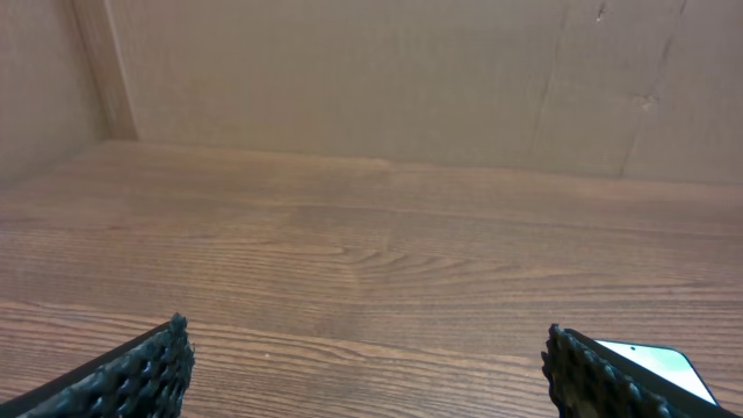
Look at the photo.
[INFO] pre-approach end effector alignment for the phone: 21.7 centimetres right, then 15.4 centimetres down
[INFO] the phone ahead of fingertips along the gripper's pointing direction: 13.4 centimetres
